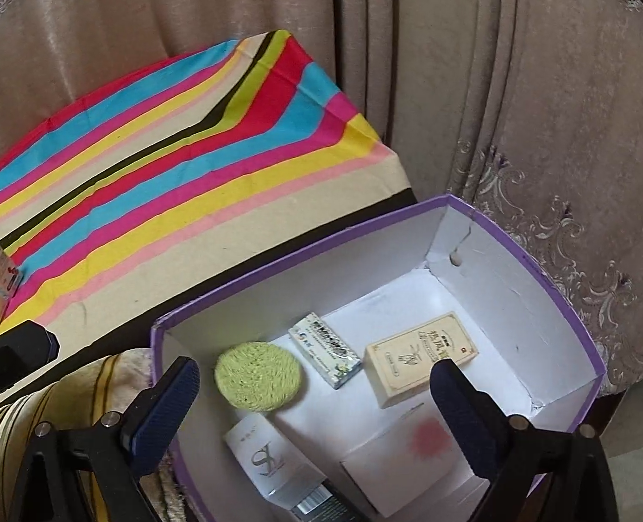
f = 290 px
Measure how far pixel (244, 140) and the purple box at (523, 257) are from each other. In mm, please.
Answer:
Close to 371 millimetres.
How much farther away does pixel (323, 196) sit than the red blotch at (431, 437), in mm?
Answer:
Around 83 millimetres, I think.
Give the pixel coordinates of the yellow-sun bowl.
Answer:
I don't see the yellow-sun bowl anywhere in the frame.
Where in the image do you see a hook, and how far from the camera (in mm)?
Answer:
I don't see a hook.
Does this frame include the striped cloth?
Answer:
Yes.
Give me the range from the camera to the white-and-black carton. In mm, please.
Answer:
154 millimetres from the camera.
